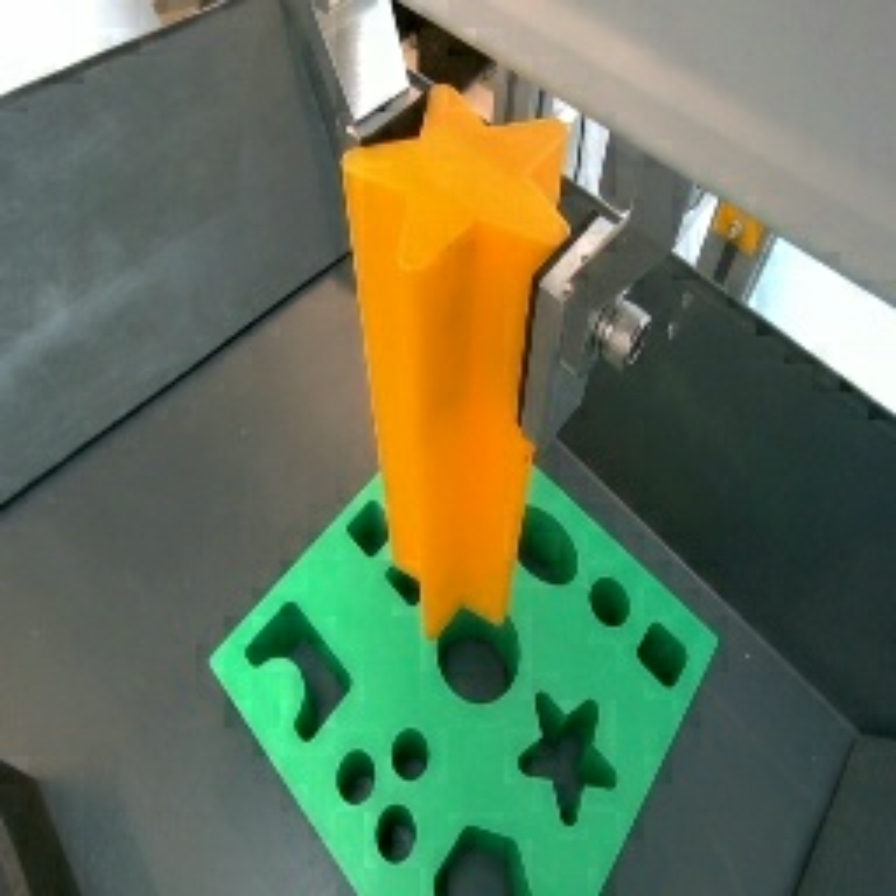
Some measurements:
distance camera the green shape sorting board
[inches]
12.4 inches
